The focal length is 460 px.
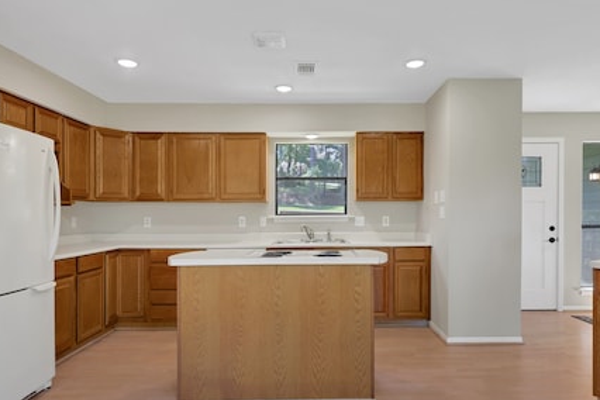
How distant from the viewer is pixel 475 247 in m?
4.18

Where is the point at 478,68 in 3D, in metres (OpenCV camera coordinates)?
(1.56, -1.14, 3.95)

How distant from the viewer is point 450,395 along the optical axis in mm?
2954

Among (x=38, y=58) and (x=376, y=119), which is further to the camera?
(x=376, y=119)

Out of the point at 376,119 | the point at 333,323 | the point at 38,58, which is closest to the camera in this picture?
the point at 333,323

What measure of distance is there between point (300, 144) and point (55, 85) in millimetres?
2595

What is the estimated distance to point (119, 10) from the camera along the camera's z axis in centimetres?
302

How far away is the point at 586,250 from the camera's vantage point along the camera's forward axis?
5.66 metres

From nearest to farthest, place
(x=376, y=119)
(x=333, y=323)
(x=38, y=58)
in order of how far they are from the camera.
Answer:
(x=333, y=323)
(x=38, y=58)
(x=376, y=119)

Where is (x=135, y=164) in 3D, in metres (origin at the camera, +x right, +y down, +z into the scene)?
(-1.84, -0.39, 5.36)

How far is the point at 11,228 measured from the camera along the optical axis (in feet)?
9.33

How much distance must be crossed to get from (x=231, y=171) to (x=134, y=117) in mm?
1250

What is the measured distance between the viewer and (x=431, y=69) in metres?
4.00

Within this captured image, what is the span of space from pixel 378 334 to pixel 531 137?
10.5ft

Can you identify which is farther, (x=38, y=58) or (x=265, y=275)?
(x=38, y=58)

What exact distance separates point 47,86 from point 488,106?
13.0 ft

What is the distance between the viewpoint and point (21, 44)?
3626 millimetres

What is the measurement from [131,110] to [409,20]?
3.54 metres

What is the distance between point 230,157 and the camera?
534 centimetres

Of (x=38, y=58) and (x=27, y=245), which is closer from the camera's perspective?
(x=27, y=245)

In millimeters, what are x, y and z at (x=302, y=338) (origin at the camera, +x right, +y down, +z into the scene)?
(18, 906, 2931)

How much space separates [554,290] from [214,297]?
4587 mm

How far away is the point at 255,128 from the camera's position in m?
5.35
